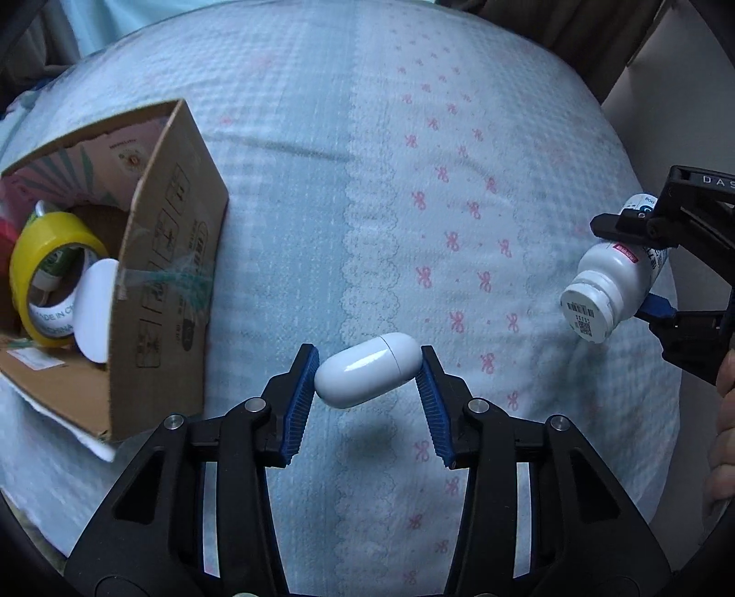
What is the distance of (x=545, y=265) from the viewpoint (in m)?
0.206

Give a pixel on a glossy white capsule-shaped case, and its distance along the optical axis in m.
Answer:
[367, 370], 0.094 m

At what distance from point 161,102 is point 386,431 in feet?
0.773

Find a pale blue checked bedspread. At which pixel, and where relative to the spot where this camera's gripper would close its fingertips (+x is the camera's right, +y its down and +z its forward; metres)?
[299, 184], offset (-0.051, -0.107, 0.068)

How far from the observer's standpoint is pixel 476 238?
0.204 meters

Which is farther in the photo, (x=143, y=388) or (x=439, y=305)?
(x=439, y=305)

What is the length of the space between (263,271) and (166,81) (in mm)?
305

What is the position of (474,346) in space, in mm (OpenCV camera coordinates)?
(74, 45, 183)

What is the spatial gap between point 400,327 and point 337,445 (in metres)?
0.087

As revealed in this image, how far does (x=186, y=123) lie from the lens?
0.355 feet

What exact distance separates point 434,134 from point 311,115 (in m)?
0.111

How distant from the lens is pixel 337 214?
0.197 meters

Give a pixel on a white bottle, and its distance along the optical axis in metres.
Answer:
[607,286], 0.107 metres

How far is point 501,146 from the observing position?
234mm

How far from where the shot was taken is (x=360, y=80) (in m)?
0.236

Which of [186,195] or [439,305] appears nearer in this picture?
[186,195]

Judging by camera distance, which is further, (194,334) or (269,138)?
(269,138)

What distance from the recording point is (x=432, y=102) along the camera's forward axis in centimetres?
23.8

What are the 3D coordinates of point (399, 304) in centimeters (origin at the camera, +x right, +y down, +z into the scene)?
(2.1, 1.5, 18.5)

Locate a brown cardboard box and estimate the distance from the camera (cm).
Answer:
(169, 257), 11.4 cm

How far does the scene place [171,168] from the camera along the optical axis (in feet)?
0.343
